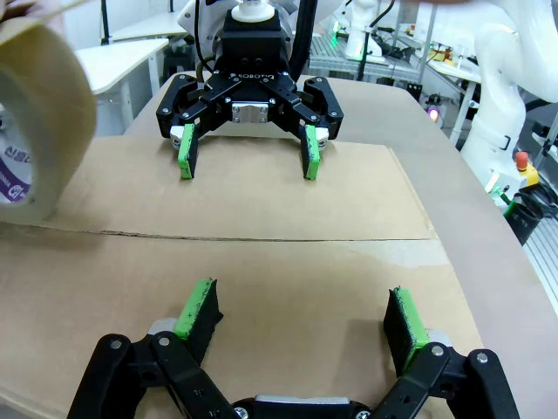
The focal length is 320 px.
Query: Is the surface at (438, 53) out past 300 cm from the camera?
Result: nope
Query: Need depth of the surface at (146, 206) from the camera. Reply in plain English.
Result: The surface at (146, 206) sits about 19.9 cm away.
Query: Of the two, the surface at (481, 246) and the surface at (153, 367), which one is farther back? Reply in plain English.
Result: The farther one is the surface at (481, 246).
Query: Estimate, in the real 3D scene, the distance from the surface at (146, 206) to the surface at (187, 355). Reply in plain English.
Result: That's roughly 13.4 cm.
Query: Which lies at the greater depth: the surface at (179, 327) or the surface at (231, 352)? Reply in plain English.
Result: The surface at (231, 352) is farther.
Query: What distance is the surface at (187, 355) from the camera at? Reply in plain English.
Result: Its depth is about 9.0 cm.
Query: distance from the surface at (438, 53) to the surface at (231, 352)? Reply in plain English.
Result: Roughly 190.8 cm in a straight line.
